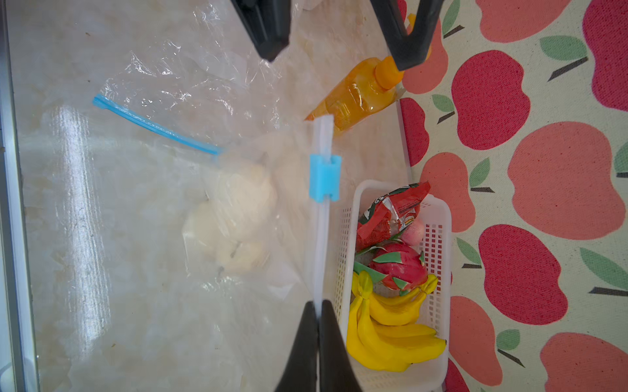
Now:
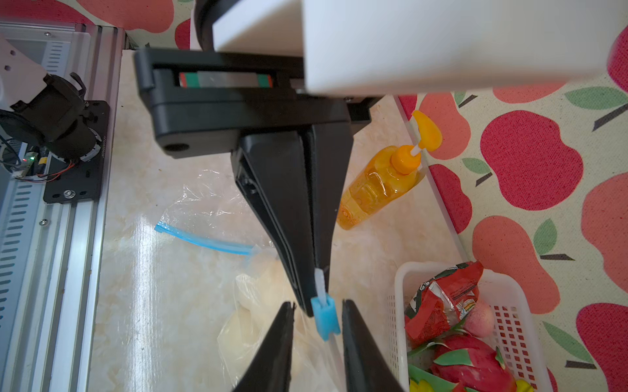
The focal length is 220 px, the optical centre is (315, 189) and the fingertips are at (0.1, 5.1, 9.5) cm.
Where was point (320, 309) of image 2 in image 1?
[322, 165]
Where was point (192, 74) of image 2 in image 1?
out of view
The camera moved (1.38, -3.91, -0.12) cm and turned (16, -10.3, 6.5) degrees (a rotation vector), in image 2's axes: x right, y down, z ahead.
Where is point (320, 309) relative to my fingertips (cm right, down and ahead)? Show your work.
Match in image 1: (322, 165)
Lens distortion: small, but non-square pixels can throw off triangulation
Estimated depth ≈ 9.8 cm
Right of the camera ≈ 0.2 cm
Down from the camera ≈ 5.0 cm
From the fingertips = (right, down, depth) - fingertips = (0.2, 5.0, 9.8) - (0.1, 5.1, 9.5) = (0.1, -0.1, 0.3) cm
If I closed now, would that point be between the fingertips? yes
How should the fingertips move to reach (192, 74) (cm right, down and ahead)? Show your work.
Match in image 1: out of view, so can't triangulate
Estimated depth ≈ 7.5 cm
Right of the camera ≈ -4.2 cm
Down from the camera ≈ -3.7 cm
From the fingertips = (right, down, depth) - fingertips = (-4.2, -3.7, 7.5) - (0.1, 5.1, 9.5) = (-4.3, -8.8, -2.0) cm
If I closed now, would that point be between the fingertips? no
